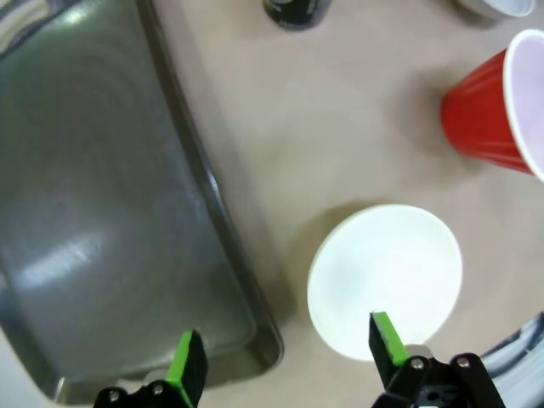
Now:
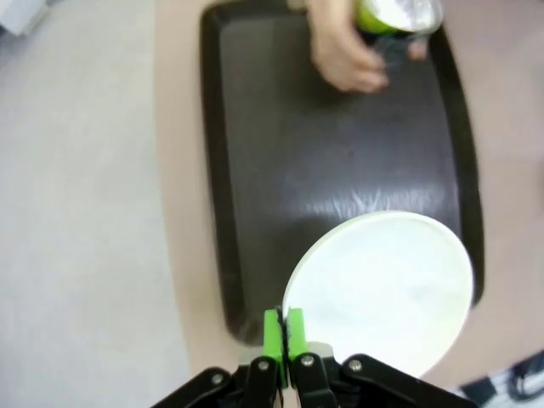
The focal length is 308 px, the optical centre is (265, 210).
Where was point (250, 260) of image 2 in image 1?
[21, 330]
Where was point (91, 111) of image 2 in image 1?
out of view
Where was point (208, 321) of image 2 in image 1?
[27, 383]
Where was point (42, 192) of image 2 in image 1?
out of view
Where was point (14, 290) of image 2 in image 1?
out of view
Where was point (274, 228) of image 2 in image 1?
[21, 297]
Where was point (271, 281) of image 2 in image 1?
[46, 348]
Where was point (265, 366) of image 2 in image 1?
on the gripper
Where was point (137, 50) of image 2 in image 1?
out of view
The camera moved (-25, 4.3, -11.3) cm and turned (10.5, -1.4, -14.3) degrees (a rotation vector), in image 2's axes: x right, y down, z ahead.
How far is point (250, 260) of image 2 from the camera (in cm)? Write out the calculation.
In image 1: (21, 330)
Lens distortion: too large to triangulate
Estimated depth: about 32.1 cm
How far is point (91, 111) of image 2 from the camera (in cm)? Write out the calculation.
In image 1: out of view, so can't triangulate
Estimated depth: about 39.0 cm
